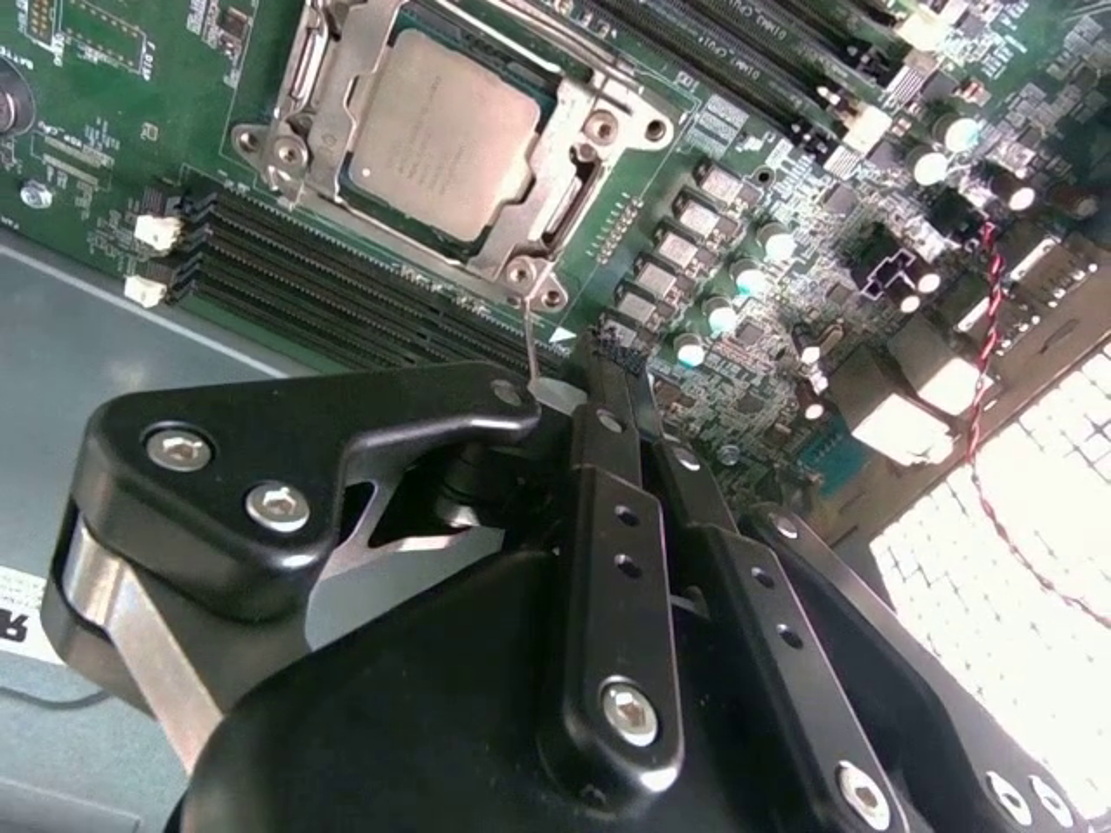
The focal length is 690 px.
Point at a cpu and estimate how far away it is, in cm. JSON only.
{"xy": [443, 131], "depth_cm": 17.4}
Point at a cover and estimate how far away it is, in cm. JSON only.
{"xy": [566, 183], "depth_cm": 18.1}
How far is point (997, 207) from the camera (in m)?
0.185
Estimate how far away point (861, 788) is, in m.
0.064
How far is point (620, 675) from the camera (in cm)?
6.6
